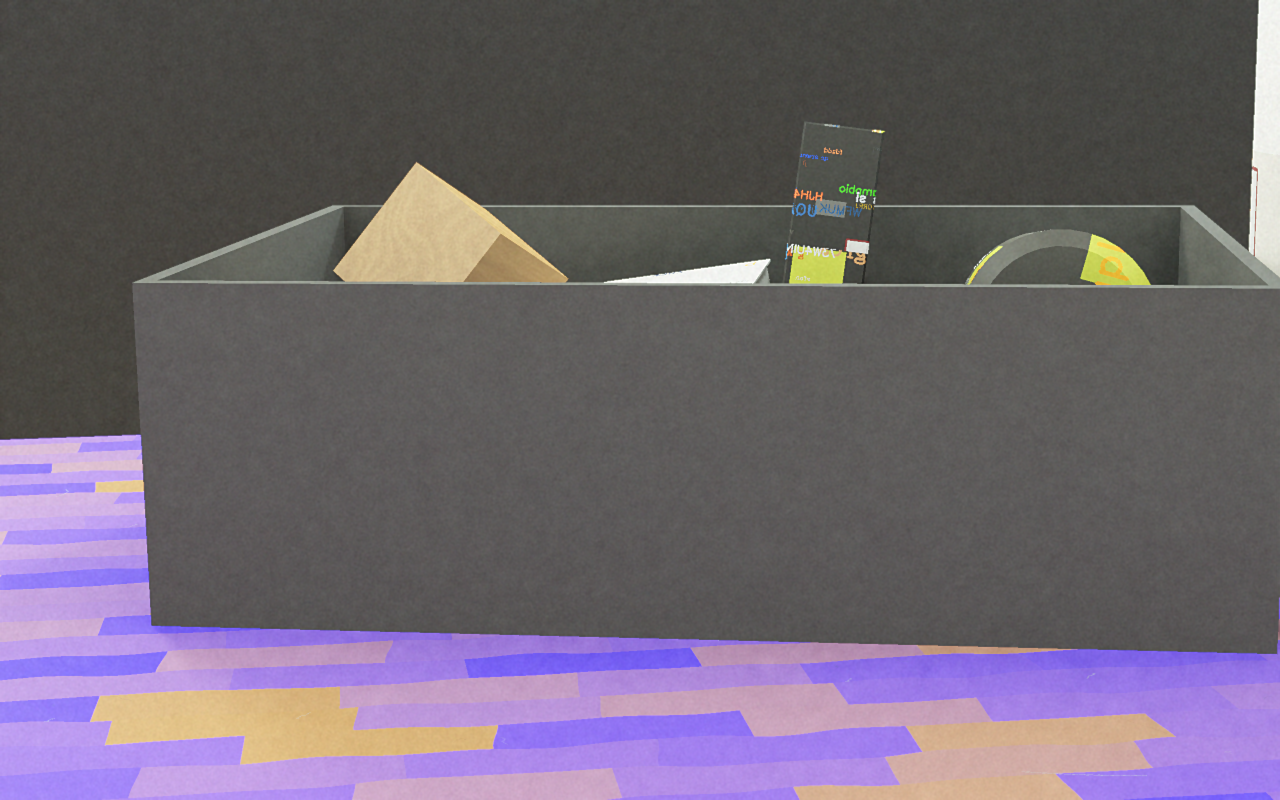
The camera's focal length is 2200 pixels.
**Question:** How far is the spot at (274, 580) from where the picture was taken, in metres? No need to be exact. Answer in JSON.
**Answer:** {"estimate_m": 0.76}

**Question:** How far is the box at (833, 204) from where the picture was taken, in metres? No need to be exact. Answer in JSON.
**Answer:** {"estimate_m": 0.85}

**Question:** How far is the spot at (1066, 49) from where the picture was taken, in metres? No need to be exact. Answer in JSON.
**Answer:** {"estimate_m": 1.46}

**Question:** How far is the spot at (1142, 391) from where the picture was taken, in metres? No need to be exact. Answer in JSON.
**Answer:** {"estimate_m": 0.71}

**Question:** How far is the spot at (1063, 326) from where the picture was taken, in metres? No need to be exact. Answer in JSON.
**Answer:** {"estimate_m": 0.71}

